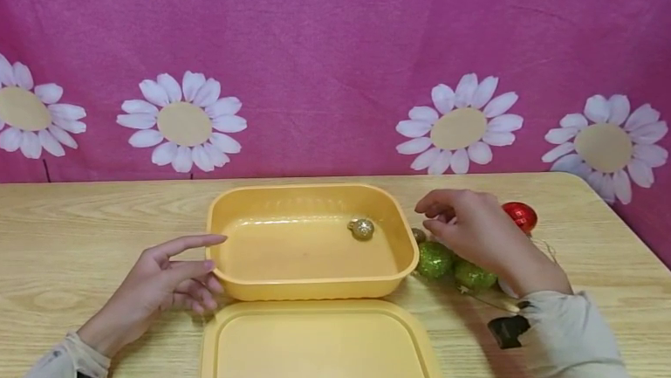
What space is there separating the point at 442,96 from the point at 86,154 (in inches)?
20.57

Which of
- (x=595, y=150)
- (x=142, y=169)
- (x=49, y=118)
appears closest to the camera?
(x=49, y=118)

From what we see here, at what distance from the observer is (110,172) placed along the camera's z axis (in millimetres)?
637

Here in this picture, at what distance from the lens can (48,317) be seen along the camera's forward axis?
1.533 ft

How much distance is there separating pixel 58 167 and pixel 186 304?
33.9cm

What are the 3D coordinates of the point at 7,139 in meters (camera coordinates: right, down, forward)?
(-0.472, -0.076, 0.550)

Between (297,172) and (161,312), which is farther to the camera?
(297,172)

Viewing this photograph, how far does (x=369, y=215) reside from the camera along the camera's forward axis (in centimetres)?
63.3

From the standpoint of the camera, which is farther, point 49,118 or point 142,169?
point 142,169

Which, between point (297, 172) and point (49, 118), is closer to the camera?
point (49, 118)

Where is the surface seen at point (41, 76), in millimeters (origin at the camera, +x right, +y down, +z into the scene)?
(-372, -159, 485)

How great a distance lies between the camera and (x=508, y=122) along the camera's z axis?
69.0cm

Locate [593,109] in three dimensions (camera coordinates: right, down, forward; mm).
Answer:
(359, -129, 709)

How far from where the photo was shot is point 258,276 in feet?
1.746

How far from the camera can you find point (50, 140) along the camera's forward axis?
22.60 inches

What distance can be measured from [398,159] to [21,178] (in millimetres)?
596

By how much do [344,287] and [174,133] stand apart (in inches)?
13.06

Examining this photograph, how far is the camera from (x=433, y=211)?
22.85 inches

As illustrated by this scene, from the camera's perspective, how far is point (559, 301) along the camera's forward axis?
425 millimetres

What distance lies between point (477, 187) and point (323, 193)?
0.827 feet

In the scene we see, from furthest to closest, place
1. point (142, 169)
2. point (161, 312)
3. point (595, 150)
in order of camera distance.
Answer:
1. point (595, 150)
2. point (142, 169)
3. point (161, 312)

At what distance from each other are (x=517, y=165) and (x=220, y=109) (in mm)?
470

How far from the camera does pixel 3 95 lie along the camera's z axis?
0.507 meters
